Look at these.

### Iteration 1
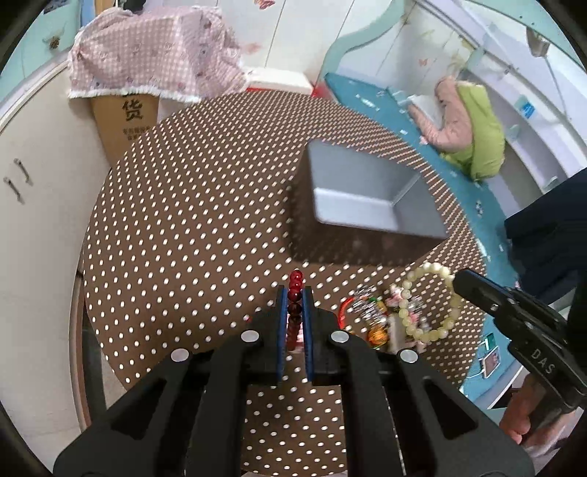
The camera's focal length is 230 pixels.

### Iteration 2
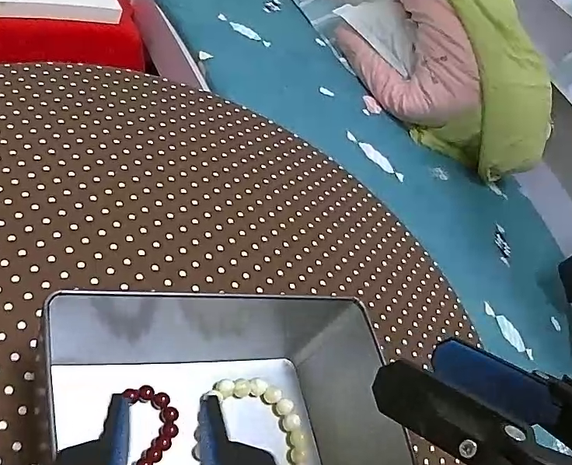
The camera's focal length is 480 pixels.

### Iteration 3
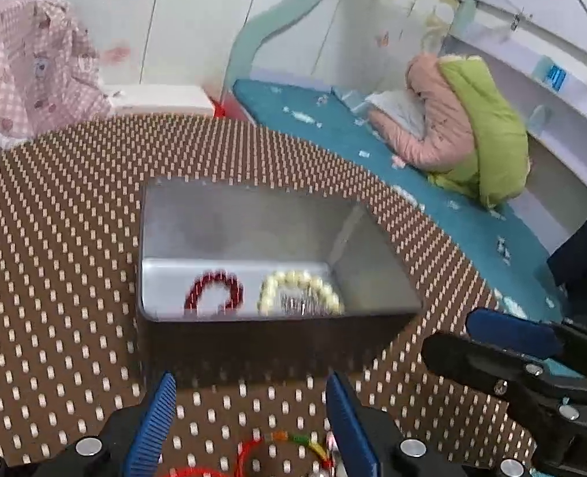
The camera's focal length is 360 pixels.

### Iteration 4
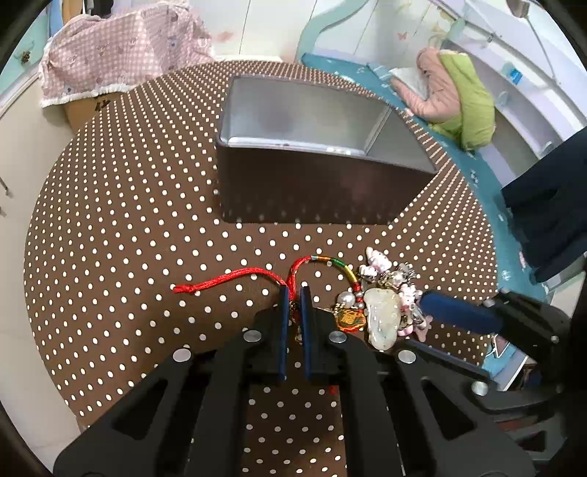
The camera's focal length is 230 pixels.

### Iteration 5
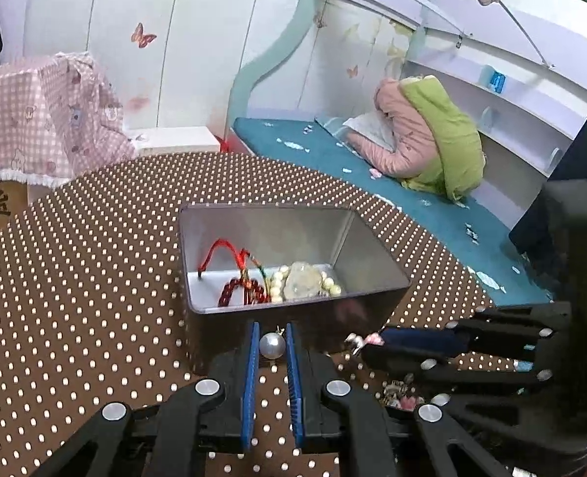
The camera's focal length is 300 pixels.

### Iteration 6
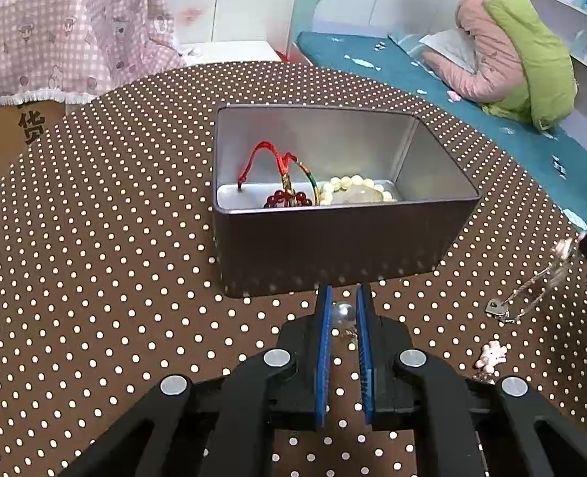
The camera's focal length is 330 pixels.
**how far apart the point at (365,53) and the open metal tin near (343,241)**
roughly 146.3 cm

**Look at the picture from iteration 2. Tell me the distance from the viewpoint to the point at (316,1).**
roughly 161.8 cm

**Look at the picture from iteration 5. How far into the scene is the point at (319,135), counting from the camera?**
roughly 162.0 cm

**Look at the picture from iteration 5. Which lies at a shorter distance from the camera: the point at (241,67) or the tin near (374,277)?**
the tin near (374,277)

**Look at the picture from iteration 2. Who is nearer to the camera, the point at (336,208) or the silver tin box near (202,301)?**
the silver tin box near (202,301)

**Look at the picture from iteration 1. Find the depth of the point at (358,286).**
roughly 21.5 cm

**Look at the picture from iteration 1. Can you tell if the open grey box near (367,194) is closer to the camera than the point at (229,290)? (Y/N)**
N

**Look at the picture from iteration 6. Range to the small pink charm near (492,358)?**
roughly 16.4 cm

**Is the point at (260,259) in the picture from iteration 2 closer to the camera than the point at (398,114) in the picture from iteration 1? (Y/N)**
Y

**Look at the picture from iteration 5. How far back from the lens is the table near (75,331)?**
roughly 16.6 cm

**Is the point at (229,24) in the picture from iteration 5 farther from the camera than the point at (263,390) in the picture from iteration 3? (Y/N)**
Y

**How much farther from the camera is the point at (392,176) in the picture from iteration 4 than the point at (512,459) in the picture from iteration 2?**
2.2 cm

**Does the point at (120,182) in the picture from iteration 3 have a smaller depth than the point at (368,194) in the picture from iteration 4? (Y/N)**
N

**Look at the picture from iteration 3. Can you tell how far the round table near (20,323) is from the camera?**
roughly 15.9 cm

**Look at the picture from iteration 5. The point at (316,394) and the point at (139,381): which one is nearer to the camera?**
the point at (316,394)

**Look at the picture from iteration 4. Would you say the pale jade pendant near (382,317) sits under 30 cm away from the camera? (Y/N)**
Y

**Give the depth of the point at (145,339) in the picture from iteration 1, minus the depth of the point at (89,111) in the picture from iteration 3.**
-90.6 cm

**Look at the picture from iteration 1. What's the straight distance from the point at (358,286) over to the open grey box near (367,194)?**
roughly 11.9 cm

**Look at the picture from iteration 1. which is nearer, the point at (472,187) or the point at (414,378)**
the point at (414,378)

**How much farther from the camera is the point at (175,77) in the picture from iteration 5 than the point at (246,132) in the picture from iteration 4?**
108.7 cm

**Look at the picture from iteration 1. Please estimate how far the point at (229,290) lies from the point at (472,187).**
roughly 148.4 cm

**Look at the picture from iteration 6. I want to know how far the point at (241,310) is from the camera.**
roughly 18.2 cm

